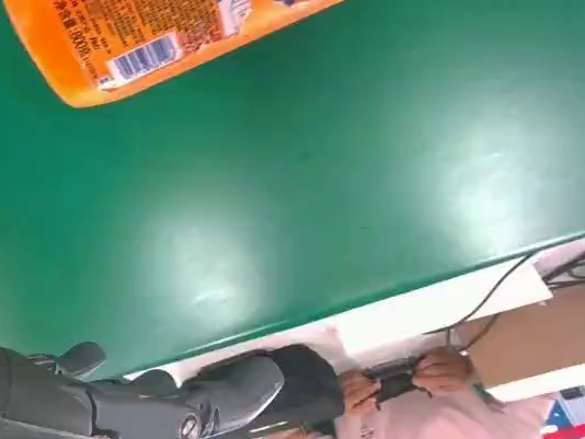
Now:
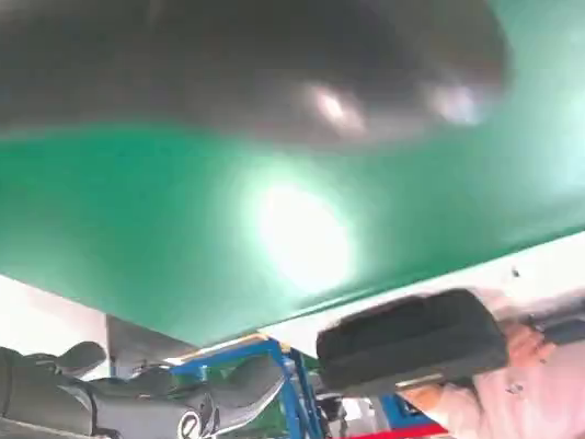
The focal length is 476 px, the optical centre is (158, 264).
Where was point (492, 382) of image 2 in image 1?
[348, 428]
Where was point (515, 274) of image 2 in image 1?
[340, 332]
